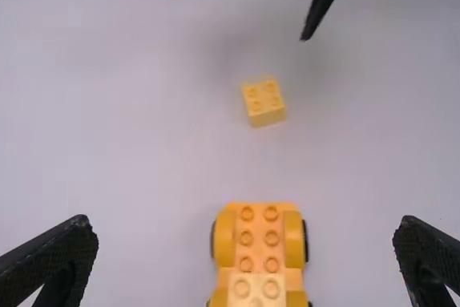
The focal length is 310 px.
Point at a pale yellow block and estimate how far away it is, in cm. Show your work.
Position in the image: (252, 291)
Edges: (227, 290), (285, 290)
Size in pixels = 285 - 227 = 58 px
Physical size ≈ 3.1 cm
Depth = focal length * physical size / size in pixels = 310 * 3.1 / 58 = 16.6 cm
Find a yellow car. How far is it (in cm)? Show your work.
Position in the image: (259, 240)
Edges: (212, 256), (308, 256)
Size in pixels = 308 - 212 = 96 px
Physical size ≈ 5.8 cm
Depth = focal length * physical size / size in pixels = 310 * 5.8 / 96 = 18.7 cm
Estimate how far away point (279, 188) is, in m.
0.239
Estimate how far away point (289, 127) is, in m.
0.271
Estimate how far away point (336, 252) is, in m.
0.208
